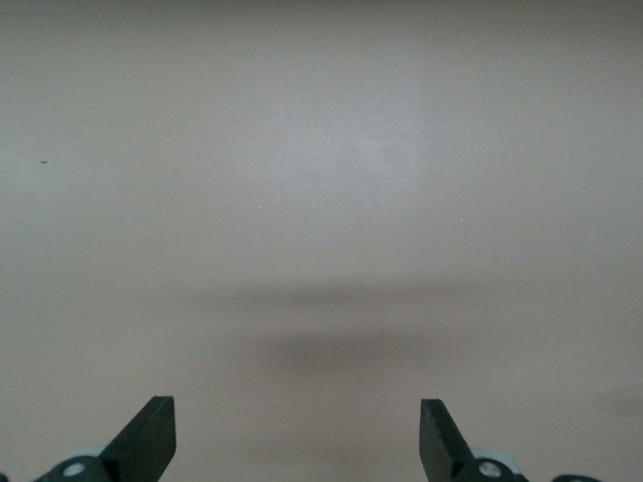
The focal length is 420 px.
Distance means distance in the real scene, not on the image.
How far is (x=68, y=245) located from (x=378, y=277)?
1.458ft

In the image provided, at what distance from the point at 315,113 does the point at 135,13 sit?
27.7cm

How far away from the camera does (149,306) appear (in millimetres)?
598

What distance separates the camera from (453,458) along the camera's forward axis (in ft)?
0.367

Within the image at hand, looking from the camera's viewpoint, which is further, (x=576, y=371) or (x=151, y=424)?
(x=576, y=371)

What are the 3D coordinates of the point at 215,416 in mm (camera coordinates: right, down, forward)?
(-155, 259, 606)

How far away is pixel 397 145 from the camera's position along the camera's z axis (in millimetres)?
561

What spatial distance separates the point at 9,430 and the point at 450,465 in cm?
75.8

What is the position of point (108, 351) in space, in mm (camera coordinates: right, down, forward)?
(-313, 162, 607)

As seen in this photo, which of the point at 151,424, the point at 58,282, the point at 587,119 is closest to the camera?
the point at 151,424

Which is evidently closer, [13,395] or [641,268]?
[641,268]

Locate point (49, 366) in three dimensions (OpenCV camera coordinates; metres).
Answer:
(-0.405, 0.187, 0.614)

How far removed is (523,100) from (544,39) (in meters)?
0.081

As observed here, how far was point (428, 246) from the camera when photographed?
57.0 cm

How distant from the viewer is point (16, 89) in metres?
0.583

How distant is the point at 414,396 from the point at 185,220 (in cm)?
40.8

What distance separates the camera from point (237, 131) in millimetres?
571

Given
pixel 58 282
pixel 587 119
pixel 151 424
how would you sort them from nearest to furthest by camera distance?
pixel 151 424 < pixel 587 119 < pixel 58 282

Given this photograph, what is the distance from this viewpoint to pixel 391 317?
580 mm

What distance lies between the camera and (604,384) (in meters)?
0.571

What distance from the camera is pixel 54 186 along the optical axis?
592mm

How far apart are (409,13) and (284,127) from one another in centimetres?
22.0
